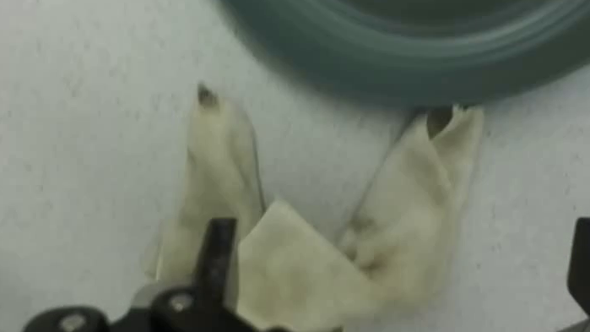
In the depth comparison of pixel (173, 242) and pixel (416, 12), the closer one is pixel (416, 12).
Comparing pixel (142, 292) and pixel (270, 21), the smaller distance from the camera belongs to pixel (270, 21).
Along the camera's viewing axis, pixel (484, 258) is 0.39 m out.
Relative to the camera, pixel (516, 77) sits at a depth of 0.32 m.
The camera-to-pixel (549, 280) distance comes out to 0.39 m.
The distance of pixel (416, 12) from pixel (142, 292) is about 0.25 m.
